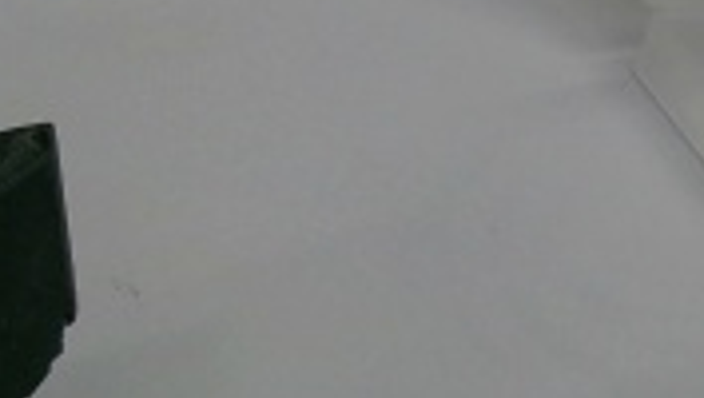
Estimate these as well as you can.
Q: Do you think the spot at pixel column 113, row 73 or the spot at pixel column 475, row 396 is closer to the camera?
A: the spot at pixel column 475, row 396
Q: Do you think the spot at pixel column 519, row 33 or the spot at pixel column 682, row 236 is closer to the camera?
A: the spot at pixel column 682, row 236
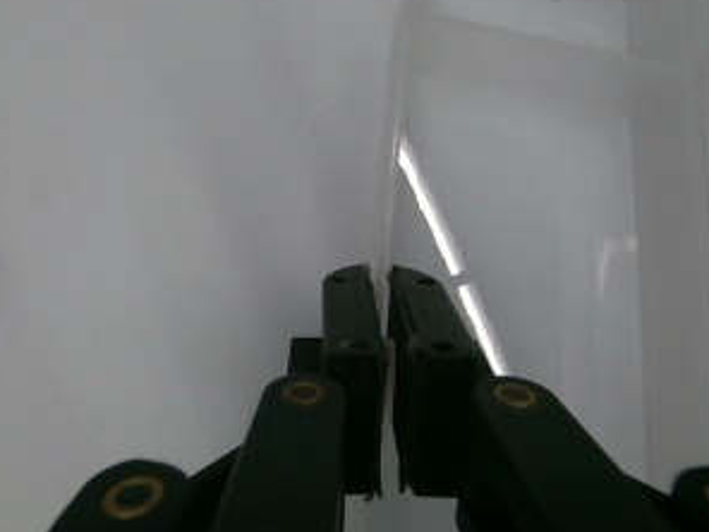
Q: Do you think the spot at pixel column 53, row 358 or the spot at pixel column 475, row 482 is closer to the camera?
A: the spot at pixel column 475, row 482
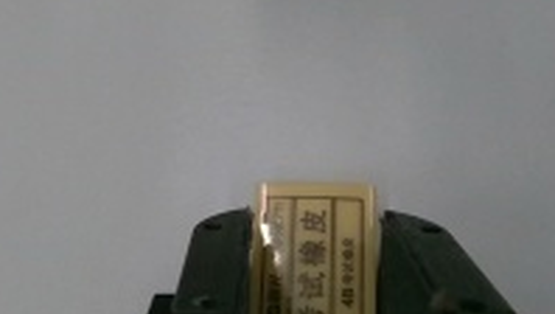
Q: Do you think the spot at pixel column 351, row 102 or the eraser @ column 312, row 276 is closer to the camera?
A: the eraser @ column 312, row 276
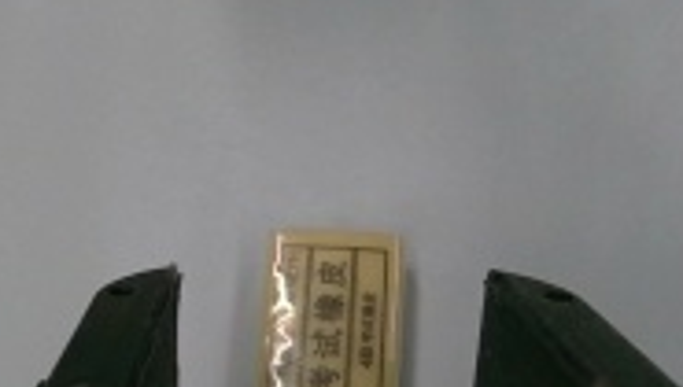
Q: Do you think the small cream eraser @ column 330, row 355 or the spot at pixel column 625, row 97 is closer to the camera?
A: the small cream eraser @ column 330, row 355
